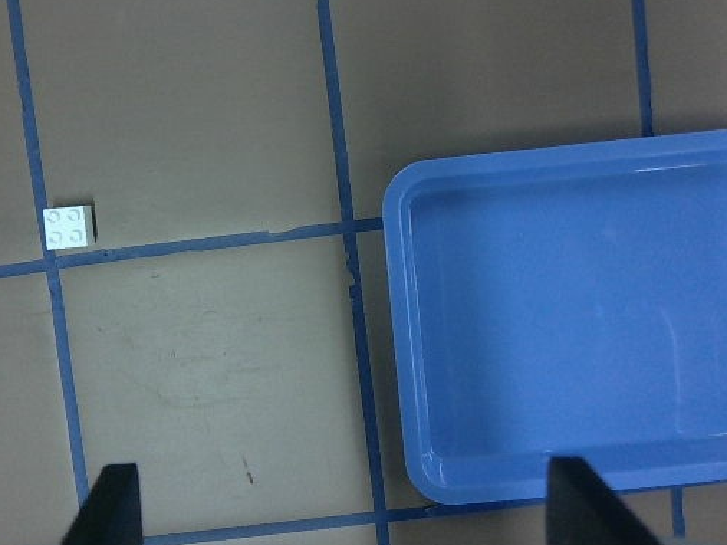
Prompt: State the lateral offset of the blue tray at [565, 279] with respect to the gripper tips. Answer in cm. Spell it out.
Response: Right by twenty-one centimetres.

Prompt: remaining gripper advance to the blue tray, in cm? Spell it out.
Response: Thirty-seven centimetres.

